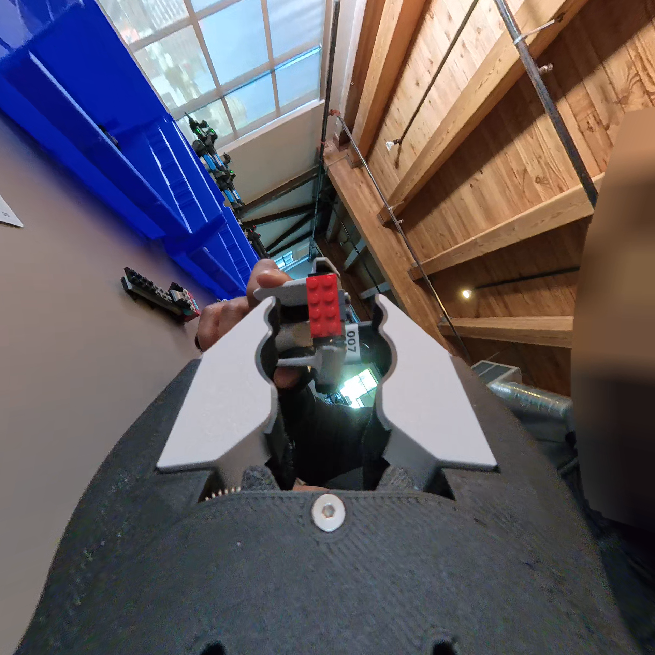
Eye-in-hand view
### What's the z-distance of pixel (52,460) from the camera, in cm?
Approx. 12 centimeters

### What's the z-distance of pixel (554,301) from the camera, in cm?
Approx. 305 centimeters

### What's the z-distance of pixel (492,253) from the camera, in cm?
Approx. 352 centimeters

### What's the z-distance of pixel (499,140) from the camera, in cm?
Approx. 268 centimeters

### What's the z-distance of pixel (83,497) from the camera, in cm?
Approx. 6 centimeters

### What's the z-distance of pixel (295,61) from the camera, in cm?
Approx. 335 centimeters

